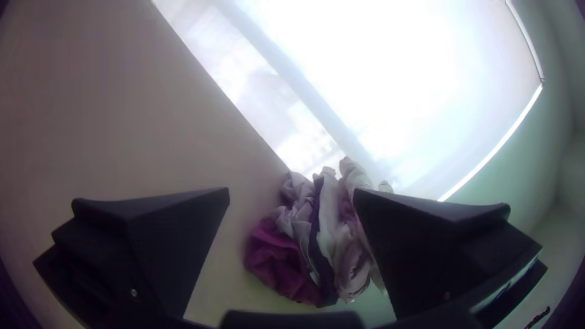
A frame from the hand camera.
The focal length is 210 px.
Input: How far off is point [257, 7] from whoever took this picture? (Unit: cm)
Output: 61.7 centimeters.
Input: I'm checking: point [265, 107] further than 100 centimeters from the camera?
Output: No.
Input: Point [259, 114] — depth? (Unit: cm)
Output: 69.7 centimeters.
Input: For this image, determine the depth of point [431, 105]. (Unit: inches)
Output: 24.0 inches.
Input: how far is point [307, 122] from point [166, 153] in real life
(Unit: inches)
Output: 18.8 inches.
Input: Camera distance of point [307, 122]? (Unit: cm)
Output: 68.3 centimeters.
